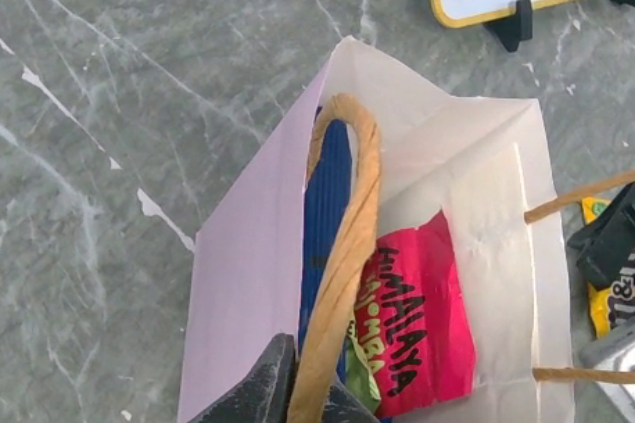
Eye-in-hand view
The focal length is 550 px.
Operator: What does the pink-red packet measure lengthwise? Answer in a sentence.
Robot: At its longest, the pink-red packet measures roughly 0.076 meters.
